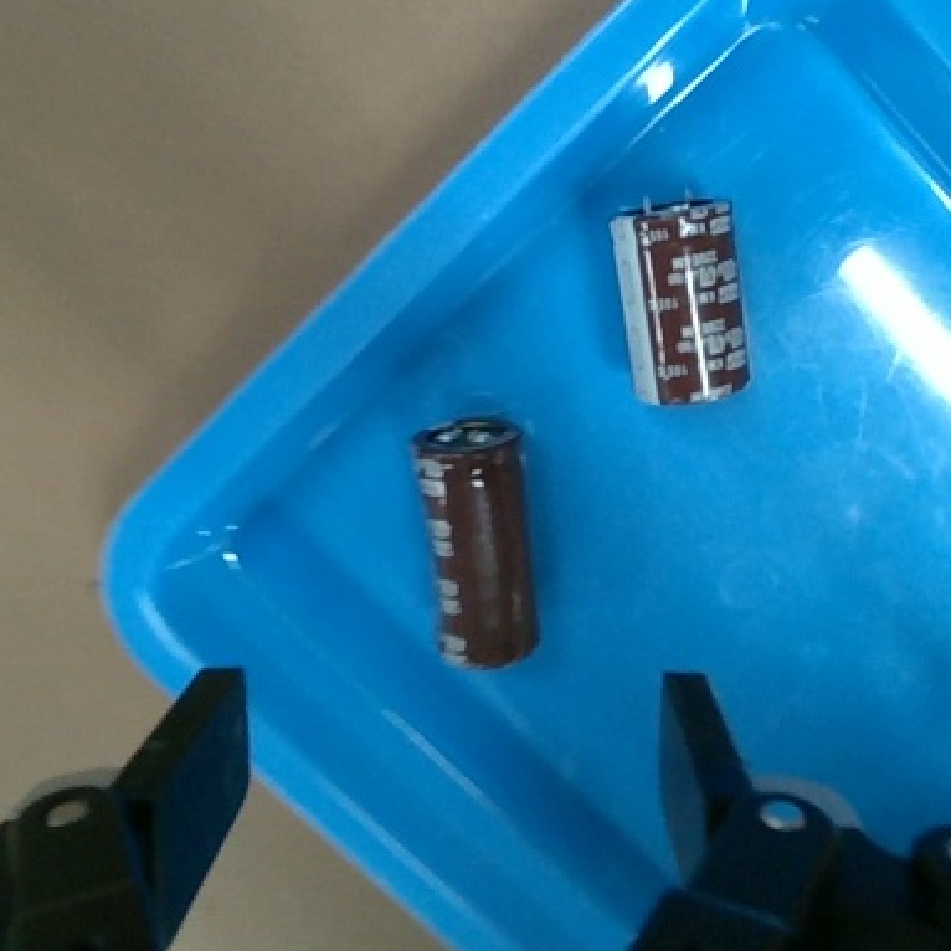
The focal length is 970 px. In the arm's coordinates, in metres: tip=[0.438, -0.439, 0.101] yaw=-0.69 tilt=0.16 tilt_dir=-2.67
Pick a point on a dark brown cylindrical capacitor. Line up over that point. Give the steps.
Dark brown cylindrical capacitor: at (468, 458)
Spot straight below the gripper: (491, 552)
Error right in the image ~ -0.005 m
Error up in the image ~ 0.025 m
Image right, in the arm's axes = (cos(yaw), sin(yaw)) = (cos(-0.69), sin(-0.69)) = (0.771, -0.637)
Image up, in the arm's axes = (-sin(yaw), cos(yaw)) = (0.637, 0.771)
Move = error right * image right + error up * image up = -0.005 * (0.771, -0.637) + 0.025 * (0.637, 0.771) = (0.012, 0.022) m
Goal = tip + move = (0.438, -0.439) + (0.012, 0.022) = (0.450, -0.417) m
Distance to move = sqrt(0.012**2 + 0.022**2) = 0.025 m
Lined up before the move (within 0.02 m)? 0.025 >= 0.02, so no
